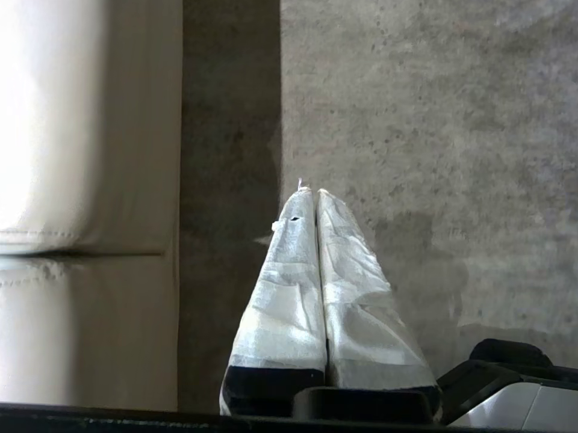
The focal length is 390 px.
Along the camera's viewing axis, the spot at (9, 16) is 20 centimeters out.
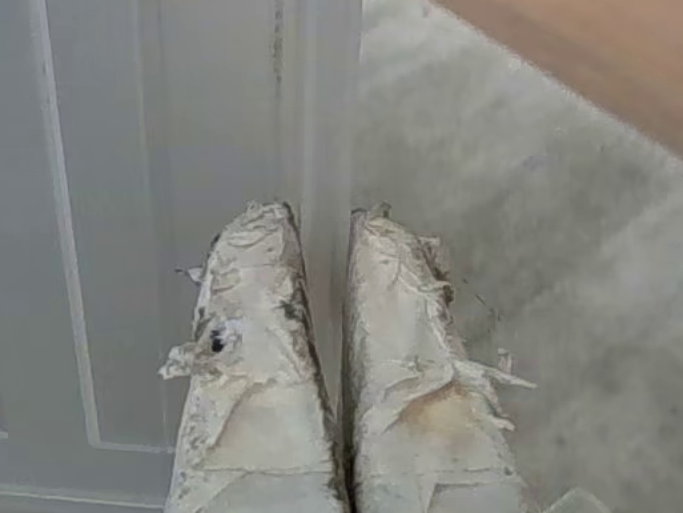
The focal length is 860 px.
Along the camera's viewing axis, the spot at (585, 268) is 93 centimeters out.
